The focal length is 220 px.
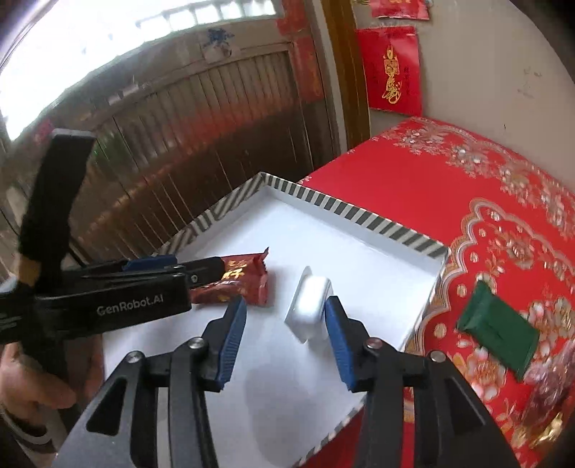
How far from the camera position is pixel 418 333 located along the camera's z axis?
0.134 meters

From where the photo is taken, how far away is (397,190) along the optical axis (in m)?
0.245

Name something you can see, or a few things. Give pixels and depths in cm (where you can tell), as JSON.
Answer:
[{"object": "dark green packet", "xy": [500, 331]}, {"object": "small white tub", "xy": [311, 304]}, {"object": "red paper", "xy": [392, 68], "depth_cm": 39.2}, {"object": "red cloth", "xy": [413, 180], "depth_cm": 25.2}]

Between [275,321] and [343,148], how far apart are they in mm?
597

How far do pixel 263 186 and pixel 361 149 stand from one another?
187 millimetres

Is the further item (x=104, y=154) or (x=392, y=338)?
(x=104, y=154)

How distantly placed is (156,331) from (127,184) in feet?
0.959

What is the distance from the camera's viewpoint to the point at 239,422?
11.6cm

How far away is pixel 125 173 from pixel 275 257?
0.329m

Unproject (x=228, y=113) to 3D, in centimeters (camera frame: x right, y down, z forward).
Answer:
(-11.5, -26.2, 38.1)

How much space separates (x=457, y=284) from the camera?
14.8cm

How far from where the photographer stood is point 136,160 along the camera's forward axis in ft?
1.031

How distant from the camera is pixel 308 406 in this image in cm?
11.7

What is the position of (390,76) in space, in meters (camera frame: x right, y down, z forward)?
(0.277, -0.440, 0.412)

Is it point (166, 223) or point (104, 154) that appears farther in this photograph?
point (166, 223)

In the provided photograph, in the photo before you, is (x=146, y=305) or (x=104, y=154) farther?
(x=104, y=154)

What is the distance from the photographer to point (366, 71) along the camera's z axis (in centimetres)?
45.2

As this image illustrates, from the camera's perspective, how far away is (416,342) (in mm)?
130
